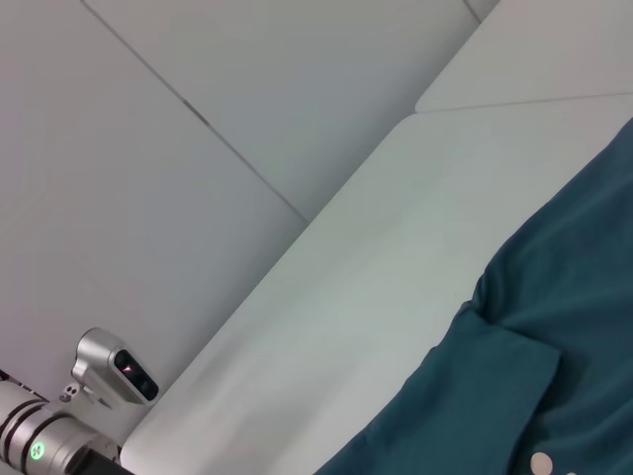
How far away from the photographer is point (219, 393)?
2.421 ft

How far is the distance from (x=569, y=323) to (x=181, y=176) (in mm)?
614

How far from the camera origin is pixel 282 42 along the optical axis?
2.888 ft

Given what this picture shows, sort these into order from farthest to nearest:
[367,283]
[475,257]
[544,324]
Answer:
[367,283] → [475,257] → [544,324]

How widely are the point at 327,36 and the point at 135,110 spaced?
0.305 metres

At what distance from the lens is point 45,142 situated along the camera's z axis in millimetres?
778

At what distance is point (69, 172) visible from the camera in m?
0.799

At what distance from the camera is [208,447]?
66.5 centimetres

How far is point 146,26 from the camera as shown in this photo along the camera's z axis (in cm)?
80.0

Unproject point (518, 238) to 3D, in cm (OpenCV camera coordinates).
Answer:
(15.4, -0.1, 47.1)

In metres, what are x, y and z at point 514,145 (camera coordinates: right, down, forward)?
(0.199, -0.098, 0.623)

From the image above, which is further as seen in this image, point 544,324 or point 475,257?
point 475,257

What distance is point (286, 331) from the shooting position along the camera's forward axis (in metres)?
0.718

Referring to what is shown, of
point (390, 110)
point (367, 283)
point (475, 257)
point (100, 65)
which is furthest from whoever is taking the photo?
point (390, 110)

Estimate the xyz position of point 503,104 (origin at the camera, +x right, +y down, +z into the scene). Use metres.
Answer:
(0.211, -0.158, 0.699)

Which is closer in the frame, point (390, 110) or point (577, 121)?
point (577, 121)

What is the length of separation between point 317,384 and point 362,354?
0.191 feet

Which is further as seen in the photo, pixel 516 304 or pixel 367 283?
pixel 367 283

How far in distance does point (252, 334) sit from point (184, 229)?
0.681ft

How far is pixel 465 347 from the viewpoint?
43.4 cm

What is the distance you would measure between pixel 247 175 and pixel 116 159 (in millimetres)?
188

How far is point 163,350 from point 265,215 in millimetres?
256

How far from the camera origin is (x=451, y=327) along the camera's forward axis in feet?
1.487
